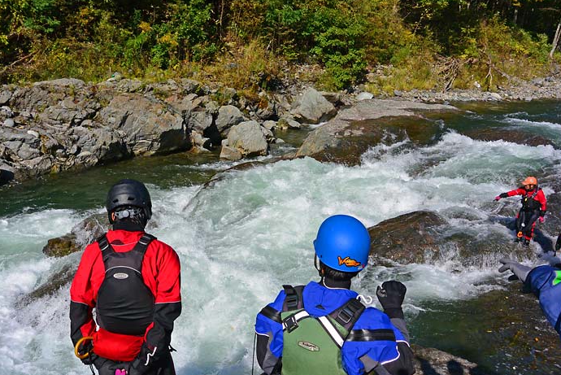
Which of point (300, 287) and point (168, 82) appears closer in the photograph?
point (300, 287)

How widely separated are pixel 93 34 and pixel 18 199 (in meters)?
9.15

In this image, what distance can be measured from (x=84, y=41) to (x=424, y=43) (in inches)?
679

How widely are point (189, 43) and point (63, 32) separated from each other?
14.6 feet

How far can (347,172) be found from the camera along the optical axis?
10090mm

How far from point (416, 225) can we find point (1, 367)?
6.07 meters

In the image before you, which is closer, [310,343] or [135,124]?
[310,343]

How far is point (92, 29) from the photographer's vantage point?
15.9m

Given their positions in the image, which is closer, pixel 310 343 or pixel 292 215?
pixel 310 343

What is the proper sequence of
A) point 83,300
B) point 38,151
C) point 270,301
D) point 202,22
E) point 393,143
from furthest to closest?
point 202,22, point 393,143, point 38,151, point 270,301, point 83,300

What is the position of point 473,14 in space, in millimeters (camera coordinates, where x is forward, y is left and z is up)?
(26004, -11655, 10451)

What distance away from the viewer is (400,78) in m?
21.3

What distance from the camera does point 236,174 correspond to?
9681 mm

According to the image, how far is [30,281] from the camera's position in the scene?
621 centimetres

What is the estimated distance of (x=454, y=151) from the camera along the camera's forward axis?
11606 mm

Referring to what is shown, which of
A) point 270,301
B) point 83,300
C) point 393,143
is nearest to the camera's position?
point 83,300

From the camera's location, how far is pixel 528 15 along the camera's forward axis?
31441 millimetres

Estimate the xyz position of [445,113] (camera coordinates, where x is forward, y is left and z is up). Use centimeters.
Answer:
(1541, -592, 265)

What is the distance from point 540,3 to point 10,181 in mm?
34585

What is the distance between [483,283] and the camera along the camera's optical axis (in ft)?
20.8

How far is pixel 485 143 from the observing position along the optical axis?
12.1 meters

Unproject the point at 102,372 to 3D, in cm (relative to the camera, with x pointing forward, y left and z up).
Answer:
(272, 112, -117)

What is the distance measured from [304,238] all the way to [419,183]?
340 cm
